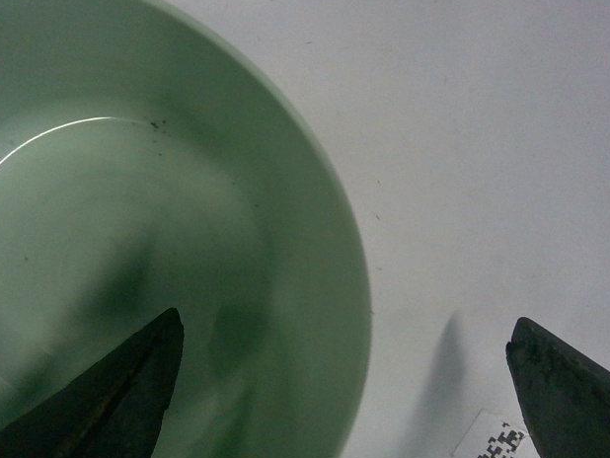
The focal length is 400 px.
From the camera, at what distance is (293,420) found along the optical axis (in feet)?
0.315

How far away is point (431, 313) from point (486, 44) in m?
0.088

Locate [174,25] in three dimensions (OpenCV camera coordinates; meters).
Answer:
(-0.025, -0.039, 0.077)

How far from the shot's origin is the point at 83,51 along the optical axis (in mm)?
89

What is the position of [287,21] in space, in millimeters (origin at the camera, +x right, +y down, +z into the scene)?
(-5, -59, 113)

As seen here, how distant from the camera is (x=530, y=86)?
12.9 cm

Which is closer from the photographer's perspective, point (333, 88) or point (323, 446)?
point (323, 446)

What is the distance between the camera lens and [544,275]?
12.7cm

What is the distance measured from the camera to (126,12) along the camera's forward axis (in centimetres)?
7.4

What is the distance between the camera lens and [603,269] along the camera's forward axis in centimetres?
12.9

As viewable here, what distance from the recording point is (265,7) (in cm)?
11.2

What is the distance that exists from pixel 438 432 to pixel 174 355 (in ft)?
0.281

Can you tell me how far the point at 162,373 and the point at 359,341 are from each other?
1.75 inches

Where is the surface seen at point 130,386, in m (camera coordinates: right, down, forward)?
(-0.033, 0.030, 0.076)

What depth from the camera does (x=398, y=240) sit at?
0.120 m

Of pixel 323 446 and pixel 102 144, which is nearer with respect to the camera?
pixel 323 446

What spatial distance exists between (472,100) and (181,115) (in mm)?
89

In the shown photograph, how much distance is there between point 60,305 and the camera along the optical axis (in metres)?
0.110

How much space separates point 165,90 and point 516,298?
12.0cm

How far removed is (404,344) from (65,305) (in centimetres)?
9.9

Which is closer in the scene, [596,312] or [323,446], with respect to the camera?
[323,446]
